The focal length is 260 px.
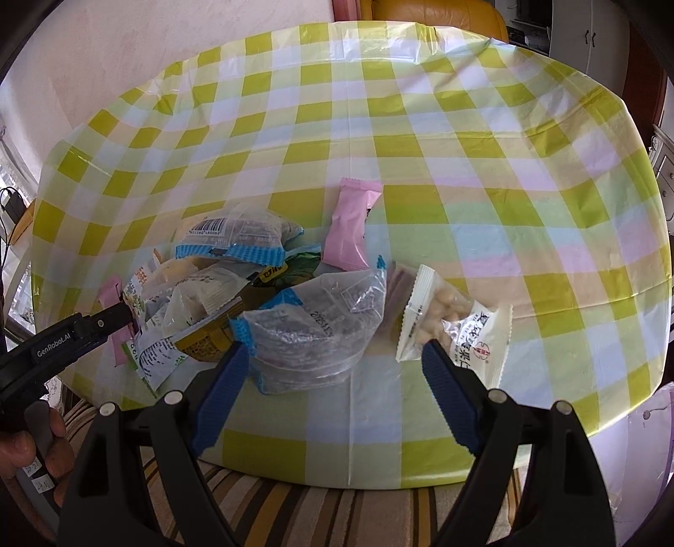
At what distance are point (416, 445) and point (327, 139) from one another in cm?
34.7

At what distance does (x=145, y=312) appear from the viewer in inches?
6.80

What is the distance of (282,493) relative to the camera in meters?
0.114

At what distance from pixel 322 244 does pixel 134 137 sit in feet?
1.538

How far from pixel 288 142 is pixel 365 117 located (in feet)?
0.392

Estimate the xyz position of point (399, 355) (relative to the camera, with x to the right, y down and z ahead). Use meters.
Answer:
(0.036, 0.045, 0.142)

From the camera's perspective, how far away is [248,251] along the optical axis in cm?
14.7

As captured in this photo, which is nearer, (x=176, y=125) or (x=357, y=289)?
(x=357, y=289)

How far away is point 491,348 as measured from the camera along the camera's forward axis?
144 mm

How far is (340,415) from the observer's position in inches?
5.57

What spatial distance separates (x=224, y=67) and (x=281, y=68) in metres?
0.125

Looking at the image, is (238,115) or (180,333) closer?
(180,333)

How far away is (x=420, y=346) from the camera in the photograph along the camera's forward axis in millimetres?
145

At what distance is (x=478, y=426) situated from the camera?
6.0cm

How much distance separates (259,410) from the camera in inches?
5.79

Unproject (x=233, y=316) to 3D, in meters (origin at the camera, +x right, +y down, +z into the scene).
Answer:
(-0.056, 0.021, 0.133)
